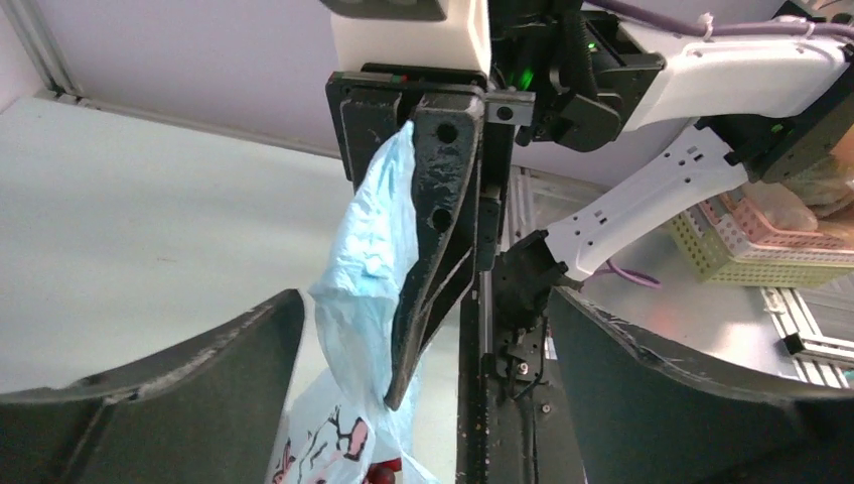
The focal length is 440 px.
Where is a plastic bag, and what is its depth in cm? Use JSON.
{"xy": [777, 202], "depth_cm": 61.0}
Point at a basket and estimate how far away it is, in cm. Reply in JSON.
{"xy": [716, 264], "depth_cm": 68.8}
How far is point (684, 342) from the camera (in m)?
0.651
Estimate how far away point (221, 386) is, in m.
0.090
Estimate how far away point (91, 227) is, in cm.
55.3
